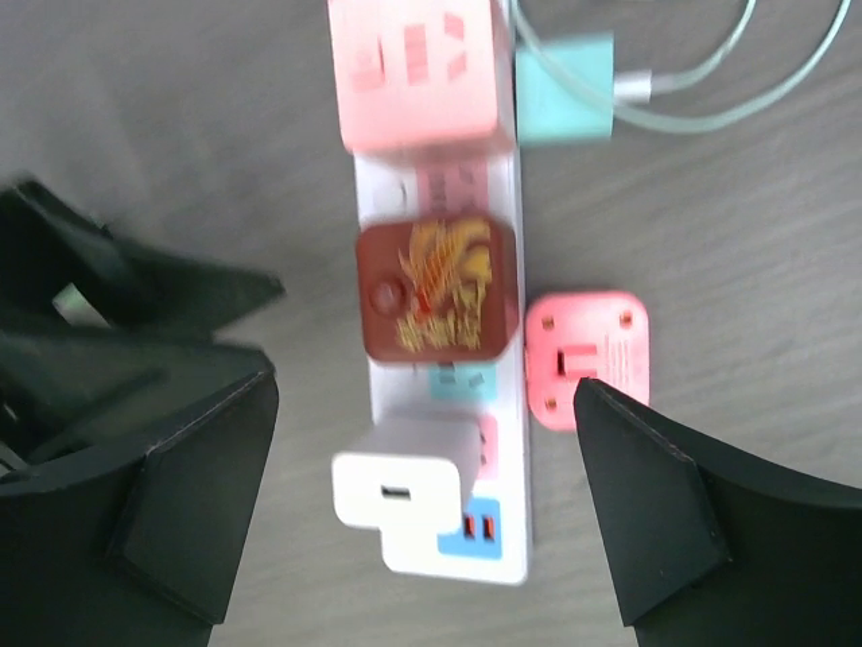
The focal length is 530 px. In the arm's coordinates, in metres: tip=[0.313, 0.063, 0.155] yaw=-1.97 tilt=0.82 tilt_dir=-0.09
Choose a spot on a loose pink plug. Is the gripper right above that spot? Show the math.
Loose pink plug: pixel (587, 357)
Spot straight below the gripper: (465, 359)
Gap right in the image ≈ 0.042 m
Gap up in the image ≈ -0.008 m
Image right, in the arm's axes = (cos(yaw), sin(yaw)) = (cos(-1.97), sin(-1.97)) = (-0.389, -0.921)
Image up, in the arm's axes = (-sin(yaw), cos(yaw)) = (0.921, -0.389)
Move = gap right × image right + gap up × image up = 0.042 × (-0.389, -0.921) + (-0.008) × (0.921, -0.389) = (-0.024, -0.036) m
Target = tip + move = (0.313, 0.063) + (-0.024, -0.036) = (0.289, 0.027) m
Distance to move = √((-0.024)² + (-0.036)²) = 0.043 m
Lined up (within 0.02 m)? 0.043 ≥ 0.02, so no
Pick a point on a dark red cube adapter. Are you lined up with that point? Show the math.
Dark red cube adapter: pixel (435, 290)
Spot straight below the gripper: (465, 359)
Gap right in the image ≈ -0.010 m
Gap up in the image ≈ 0.025 m
Image right, in the arm's axes = (cos(yaw), sin(yaw)) = (cos(-1.97), sin(-1.97)) = (-0.389, -0.921)
Image up, in the arm's axes = (-sin(yaw), cos(yaw)) = (0.921, -0.389)
Move = gap right × image right + gap up × image up = -0.010 × (-0.389, -0.921) + 0.025 × (0.921, -0.389) = (0.027, -0.001) m
Target = tip + move = (0.313, 0.063) + (0.027, -0.001) = (0.340, 0.062) m
Distance to move = √(0.027² + (-0.001)²) = 0.027 m
Lined up (within 0.02 m)? 0.027 ≥ 0.02, so no
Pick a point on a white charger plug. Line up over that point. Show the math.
White charger plug: pixel (404, 489)
Spot straight below the gripper: (465, 359)
Gap right in the image ≈ -0.025 m
Gap up in the image ≈ -0.056 m
Image right, in the arm's axes = (cos(yaw), sin(yaw)) = (cos(-1.97), sin(-1.97)) = (-0.389, -0.921)
Image up, in the arm's axes = (-sin(yaw), cos(yaw)) = (0.921, -0.389)
Move = gap right × image right + gap up × image up = -0.025 × (-0.389, -0.921) + (-0.056) × (0.921, -0.389) = (-0.042, 0.045) m
Target = tip + move = (0.313, 0.063) + (-0.042, 0.045) = (0.271, 0.108) m
Distance to move = √((-0.042)² + 0.045²) = 0.062 m
Lined up before moving (within 0.02 m)? 0.062 ≥ 0.02, so no
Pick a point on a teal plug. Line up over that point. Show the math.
Teal plug: pixel (566, 88)
Spot straight below the gripper: (465, 359)
Gap right in the image ≈ 0.030 m
Gap up in the image ≈ 0.112 m
Image right, in the arm's axes = (cos(yaw), sin(yaw)) = (cos(-1.97), sin(-1.97)) = (-0.389, -0.921)
Image up, in the arm's axes = (-sin(yaw), cos(yaw)) = (0.921, -0.389)
Move = gap right × image right + gap up × image up = 0.030 × (-0.389, -0.921) + 0.112 × (0.921, -0.389) = (0.091, -0.071) m
Target = tip + move = (0.313, 0.063) + (0.091, -0.071) = (0.404, -0.008) m
Distance to move = √(0.091² + (-0.071)²) = 0.115 m
Lined up before moving (within 0.02 m)? 0.115 ≥ 0.02, so no
